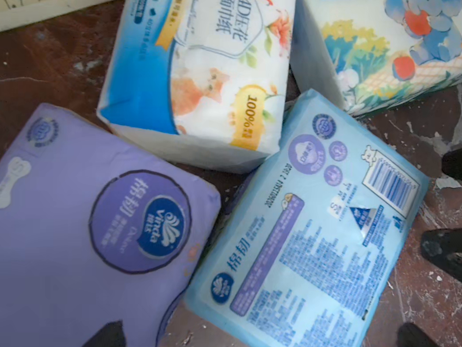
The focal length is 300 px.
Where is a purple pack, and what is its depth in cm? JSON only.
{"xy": [60, 271], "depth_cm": 13.0}
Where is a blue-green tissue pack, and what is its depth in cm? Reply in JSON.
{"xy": [308, 240], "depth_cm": 16.2}
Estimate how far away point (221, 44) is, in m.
0.153
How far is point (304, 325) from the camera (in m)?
0.154
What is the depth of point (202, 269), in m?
0.151
